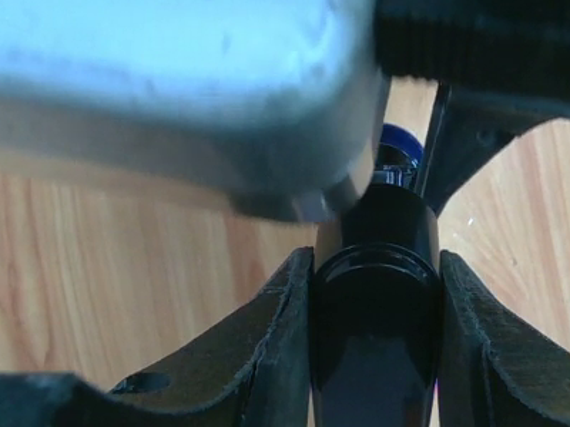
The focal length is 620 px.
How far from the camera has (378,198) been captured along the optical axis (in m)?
0.13

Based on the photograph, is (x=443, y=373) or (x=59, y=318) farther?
(x=59, y=318)

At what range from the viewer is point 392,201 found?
0.426ft

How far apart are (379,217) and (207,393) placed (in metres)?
0.07

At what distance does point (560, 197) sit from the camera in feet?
0.92

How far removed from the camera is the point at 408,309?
0.392 feet

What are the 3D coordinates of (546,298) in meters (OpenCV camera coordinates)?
(0.122, 0.040, 0.275)

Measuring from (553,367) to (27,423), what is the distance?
0.216ft

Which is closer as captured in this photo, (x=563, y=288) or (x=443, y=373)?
(x=443, y=373)

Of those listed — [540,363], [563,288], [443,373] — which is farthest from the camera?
[563,288]

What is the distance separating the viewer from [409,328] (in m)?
0.12

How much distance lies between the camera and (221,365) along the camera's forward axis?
0.08m

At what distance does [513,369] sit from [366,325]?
0.154 ft

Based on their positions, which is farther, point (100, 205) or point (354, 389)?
point (100, 205)

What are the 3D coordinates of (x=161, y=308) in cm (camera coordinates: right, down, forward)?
(-5.2, 4.1, 28.2)

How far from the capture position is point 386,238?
0.12m

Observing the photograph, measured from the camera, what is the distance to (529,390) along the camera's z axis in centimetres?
6.9

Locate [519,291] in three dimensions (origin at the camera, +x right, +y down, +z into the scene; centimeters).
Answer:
(11.0, 3.7, 27.6)

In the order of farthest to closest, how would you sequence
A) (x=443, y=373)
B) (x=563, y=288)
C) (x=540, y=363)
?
1. (x=563, y=288)
2. (x=443, y=373)
3. (x=540, y=363)

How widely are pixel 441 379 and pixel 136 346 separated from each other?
0.19 m

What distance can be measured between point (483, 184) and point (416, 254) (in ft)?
0.58

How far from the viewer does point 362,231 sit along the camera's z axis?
0.12 meters

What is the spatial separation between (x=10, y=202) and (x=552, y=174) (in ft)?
0.81
